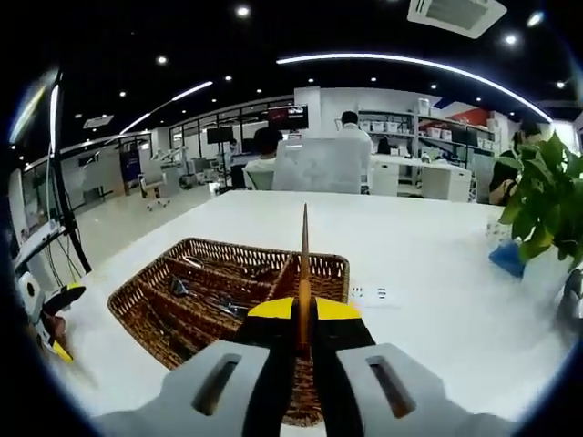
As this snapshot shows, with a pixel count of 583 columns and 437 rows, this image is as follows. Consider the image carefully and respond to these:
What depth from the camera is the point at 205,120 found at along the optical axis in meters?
4.693

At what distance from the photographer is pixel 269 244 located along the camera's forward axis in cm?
44.9

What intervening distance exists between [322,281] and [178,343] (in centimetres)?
25.0

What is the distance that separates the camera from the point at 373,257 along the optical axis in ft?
1.238

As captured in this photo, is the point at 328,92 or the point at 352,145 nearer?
the point at 352,145

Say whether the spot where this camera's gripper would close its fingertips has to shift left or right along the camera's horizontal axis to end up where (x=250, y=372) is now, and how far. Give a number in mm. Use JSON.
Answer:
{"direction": "left", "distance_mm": 29}

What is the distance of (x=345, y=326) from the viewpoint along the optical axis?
8.1cm

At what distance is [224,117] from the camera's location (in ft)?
15.398

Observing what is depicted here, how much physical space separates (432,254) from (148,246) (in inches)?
29.56

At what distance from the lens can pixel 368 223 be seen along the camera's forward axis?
53.6 cm

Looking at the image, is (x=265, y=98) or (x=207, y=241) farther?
(x=265, y=98)

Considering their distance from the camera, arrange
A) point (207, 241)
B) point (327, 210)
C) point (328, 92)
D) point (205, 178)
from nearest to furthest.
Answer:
point (207, 241) < point (327, 210) < point (328, 92) < point (205, 178)

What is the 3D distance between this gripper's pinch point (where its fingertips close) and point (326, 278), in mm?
199

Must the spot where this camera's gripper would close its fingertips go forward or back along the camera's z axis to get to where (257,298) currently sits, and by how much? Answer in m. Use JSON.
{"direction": "forward", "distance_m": 0.135}

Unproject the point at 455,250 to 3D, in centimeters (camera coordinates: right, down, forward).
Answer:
(38.6, 9.7, 35.6)

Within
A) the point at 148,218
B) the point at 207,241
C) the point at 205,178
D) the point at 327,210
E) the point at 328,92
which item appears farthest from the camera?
the point at 205,178

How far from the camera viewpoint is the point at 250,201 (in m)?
0.773

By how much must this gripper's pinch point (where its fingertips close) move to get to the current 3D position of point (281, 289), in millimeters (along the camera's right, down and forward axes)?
(-38, 58, 135)

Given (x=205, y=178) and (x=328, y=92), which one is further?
(x=205, y=178)

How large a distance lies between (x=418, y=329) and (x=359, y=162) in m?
0.776

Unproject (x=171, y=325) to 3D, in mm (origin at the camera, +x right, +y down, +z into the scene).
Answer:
(-193, 170, 201)

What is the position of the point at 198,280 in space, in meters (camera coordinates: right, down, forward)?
(-0.186, 0.125, 0.297)

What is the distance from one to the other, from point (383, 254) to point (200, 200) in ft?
11.821

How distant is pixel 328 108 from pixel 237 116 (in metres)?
2.527

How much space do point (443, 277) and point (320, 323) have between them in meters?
0.340

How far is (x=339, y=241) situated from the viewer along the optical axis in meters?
0.448

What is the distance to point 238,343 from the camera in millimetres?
64
